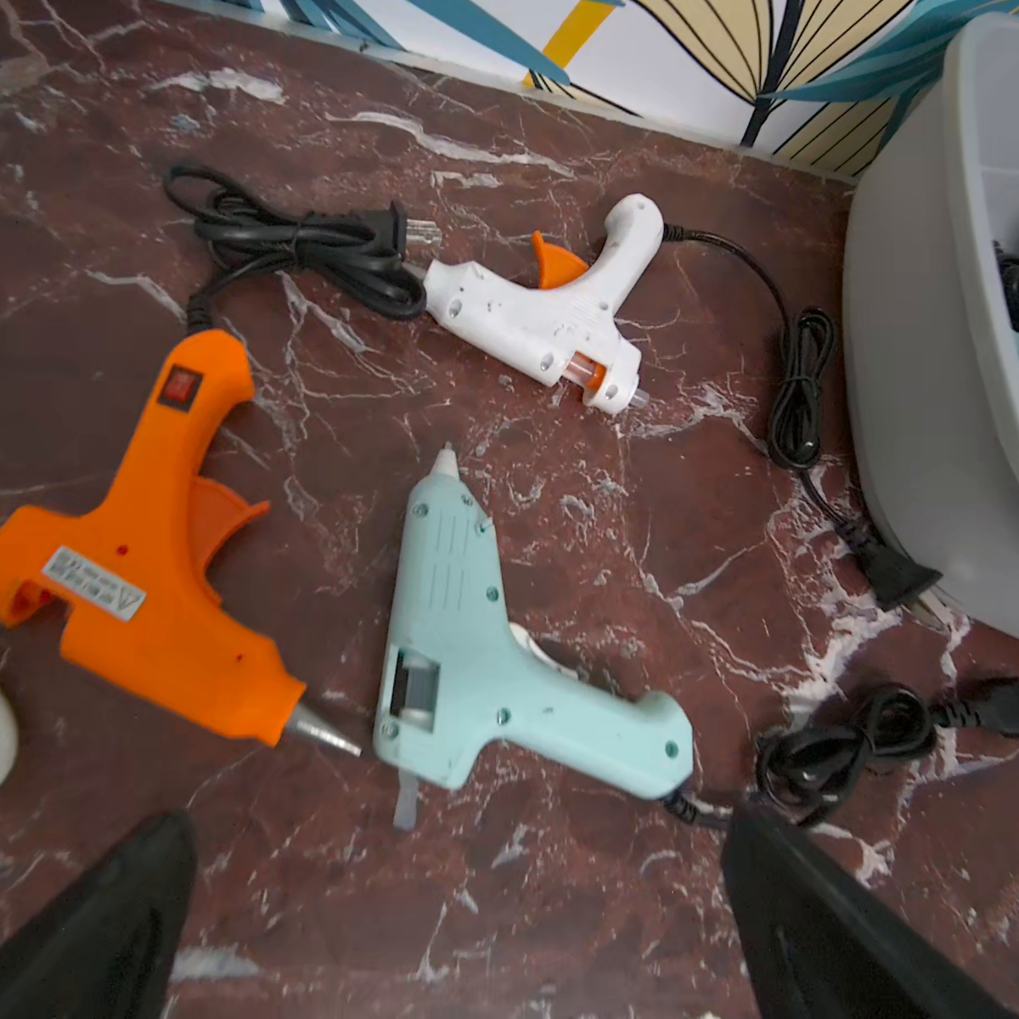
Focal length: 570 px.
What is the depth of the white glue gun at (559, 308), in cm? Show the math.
Physical size ≈ 8.2 cm
Edge pixels: (534, 234), (592, 405)
Size in pixels = √((592 - 534)² + (405 - 234)²) = 181 px
Distance from the camera = focal length · physical size / size in pixels = 570 · 8.2 / 181 = 25.8 cm
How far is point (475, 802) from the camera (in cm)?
20.6
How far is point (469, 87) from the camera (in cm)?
30.8
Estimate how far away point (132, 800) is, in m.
0.177
